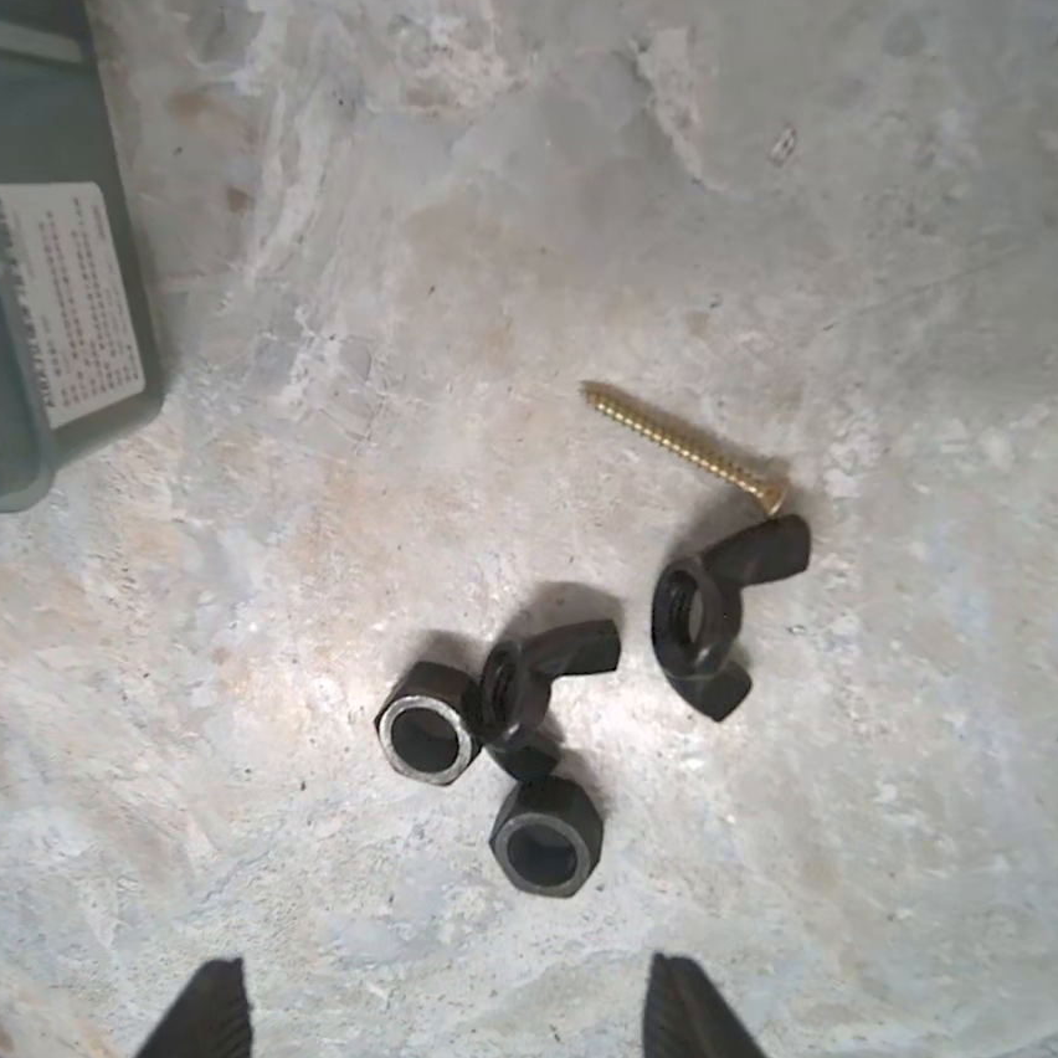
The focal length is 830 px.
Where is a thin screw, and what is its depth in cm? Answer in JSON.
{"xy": [614, 402], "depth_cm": 15.0}
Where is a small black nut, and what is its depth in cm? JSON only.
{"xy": [547, 827], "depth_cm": 17.5}
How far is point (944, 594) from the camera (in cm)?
14.7
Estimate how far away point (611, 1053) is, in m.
0.20
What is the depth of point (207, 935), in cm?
22.8
